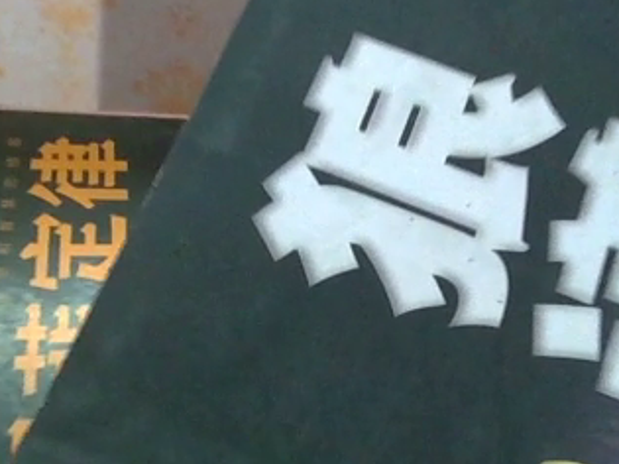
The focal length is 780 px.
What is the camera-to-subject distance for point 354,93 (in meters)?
0.14

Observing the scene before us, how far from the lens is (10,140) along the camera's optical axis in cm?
23.1

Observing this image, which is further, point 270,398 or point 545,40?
point 545,40

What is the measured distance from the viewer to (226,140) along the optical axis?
0.13 metres

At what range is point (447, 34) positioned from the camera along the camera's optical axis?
140mm

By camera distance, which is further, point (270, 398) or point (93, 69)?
point (93, 69)

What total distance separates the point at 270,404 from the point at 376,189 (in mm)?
40

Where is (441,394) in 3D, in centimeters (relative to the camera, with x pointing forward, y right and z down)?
(11.9, 2.0, 2.5)

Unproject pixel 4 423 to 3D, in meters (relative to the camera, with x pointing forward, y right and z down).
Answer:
(0.176, -0.068, 0.043)

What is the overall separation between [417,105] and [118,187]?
119 mm

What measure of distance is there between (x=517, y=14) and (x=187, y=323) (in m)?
0.08

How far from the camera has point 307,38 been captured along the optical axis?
0.14 m

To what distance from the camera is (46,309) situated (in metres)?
0.20

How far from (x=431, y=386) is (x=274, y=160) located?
0.04 meters

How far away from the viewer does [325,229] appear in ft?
0.41

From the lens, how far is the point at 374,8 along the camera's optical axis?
0.462 feet

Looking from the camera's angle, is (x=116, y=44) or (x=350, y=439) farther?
(x=116, y=44)

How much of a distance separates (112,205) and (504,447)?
0.14m

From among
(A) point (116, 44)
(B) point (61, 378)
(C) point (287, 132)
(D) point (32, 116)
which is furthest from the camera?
(A) point (116, 44)

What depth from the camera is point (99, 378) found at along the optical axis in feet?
0.36

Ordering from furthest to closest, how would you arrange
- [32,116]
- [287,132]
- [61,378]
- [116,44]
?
[116,44] → [32,116] → [287,132] → [61,378]

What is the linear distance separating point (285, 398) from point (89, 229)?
12.0cm

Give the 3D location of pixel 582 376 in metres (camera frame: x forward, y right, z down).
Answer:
(0.124, 0.044, 0.023)
